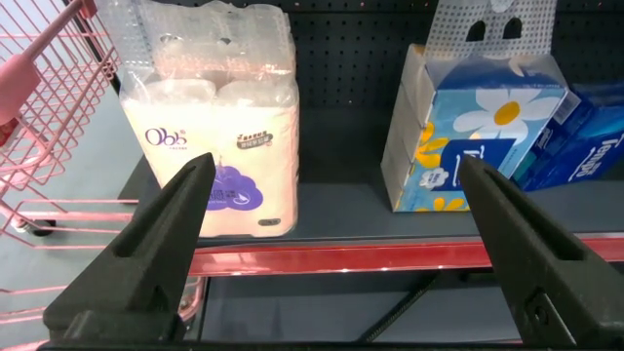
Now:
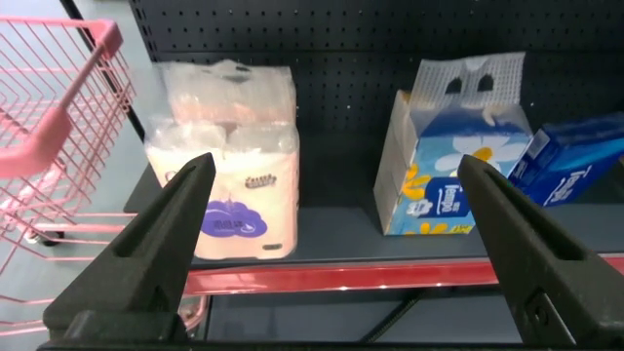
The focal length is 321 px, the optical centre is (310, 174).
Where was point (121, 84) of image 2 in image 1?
[104, 49]
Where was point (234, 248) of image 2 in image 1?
[227, 223]
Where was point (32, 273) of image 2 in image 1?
[22, 263]
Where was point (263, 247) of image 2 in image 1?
[259, 222]
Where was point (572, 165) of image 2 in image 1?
[605, 131]
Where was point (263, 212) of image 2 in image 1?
[258, 178]
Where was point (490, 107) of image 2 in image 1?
[518, 57]
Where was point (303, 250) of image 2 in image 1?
[304, 227]
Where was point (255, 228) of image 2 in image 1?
[250, 199]
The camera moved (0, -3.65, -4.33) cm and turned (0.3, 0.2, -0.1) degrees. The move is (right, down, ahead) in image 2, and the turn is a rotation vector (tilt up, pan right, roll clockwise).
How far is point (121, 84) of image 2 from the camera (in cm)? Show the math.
Same point in image 1: (104, 49)
Lens distortion: small
Corrected for the turn = (104, 49) rotated by (-0.3, -0.2, 0.1) degrees = (103, 50)
Parallax in y = 50 - 84 = -34 px
Pixels from centre = 50 - 174 = -124 px
Depth = (focal length * move down - pixels from centre * move ahead) / parallax = (321 * (-3.65) - (-124) * (-4.33)) / (-34) = (-1171.65 - 536.92) / (-34) = -1708.57 / (-34) = 50.3 cm
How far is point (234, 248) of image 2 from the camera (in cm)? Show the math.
Same point in image 1: (227, 223)
Lens distortion: small
Corrected for the turn = (227, 223) rotated by (-0.3, -0.2, 0.1) degrees = (226, 225)
Parallax in y = 225 - 248 = -23 px
Pixels from centre = 225 - 174 = 51 px
Depth = (focal length * move down - pixels from centre * move ahead) / parallax = (321 * (-3.65) - 51 * (-4.33)) / (-23) = (-1171.65 - (-220.83)) / (-23) = -950.82 / (-23) = 41.3 cm
